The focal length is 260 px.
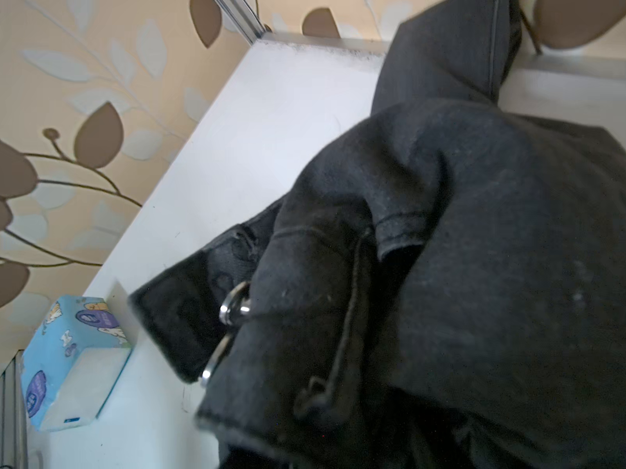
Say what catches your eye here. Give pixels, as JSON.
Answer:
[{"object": "cloth", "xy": [490, 264]}]

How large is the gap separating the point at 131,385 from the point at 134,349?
0.139ft

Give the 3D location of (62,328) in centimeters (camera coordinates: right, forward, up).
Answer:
(-32.0, 38.3, -11.2)

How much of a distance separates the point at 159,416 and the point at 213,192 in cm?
25.2

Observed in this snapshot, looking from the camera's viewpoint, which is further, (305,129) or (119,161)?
(119,161)

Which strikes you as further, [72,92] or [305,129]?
[72,92]

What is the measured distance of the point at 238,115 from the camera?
16.83 inches

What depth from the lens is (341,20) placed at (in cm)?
34.6

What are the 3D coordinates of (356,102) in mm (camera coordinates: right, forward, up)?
(53, 307, 148)

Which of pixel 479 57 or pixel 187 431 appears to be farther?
pixel 187 431

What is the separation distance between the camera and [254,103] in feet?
1.366

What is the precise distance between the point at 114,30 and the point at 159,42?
6.0cm

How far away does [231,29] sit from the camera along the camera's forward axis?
20.59 inches

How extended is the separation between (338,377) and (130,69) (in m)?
0.607

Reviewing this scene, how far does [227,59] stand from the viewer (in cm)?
54.7

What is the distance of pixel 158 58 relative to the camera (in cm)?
49.9

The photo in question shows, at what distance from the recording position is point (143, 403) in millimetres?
325

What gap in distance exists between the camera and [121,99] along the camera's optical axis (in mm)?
507
